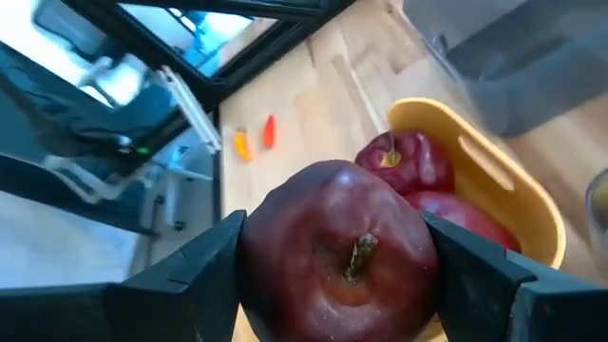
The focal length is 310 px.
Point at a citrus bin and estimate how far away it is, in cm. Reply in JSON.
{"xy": [495, 183], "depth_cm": 19.1}
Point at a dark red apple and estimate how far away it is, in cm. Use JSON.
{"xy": [338, 272], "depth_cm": 8.1}
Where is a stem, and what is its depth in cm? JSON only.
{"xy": [364, 250], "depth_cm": 7.9}
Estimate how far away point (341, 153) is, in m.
0.342
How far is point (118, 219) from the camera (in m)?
2.027
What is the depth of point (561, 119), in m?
0.234
